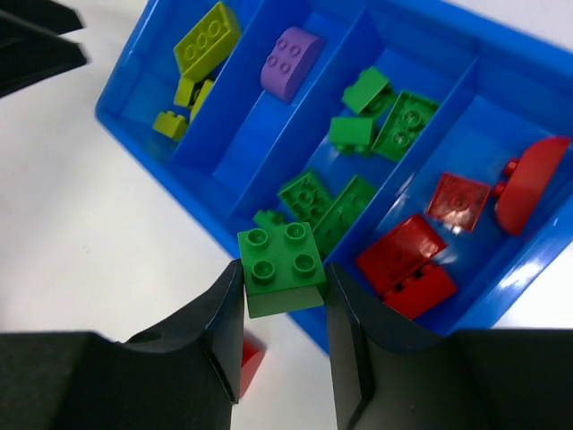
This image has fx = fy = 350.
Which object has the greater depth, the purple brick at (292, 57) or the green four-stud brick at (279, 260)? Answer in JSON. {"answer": "purple brick"}
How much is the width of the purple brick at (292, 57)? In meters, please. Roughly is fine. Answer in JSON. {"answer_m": 0.04}
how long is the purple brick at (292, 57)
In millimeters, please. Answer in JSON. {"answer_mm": 58}
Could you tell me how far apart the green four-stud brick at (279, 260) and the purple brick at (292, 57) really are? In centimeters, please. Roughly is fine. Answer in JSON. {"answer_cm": 22}
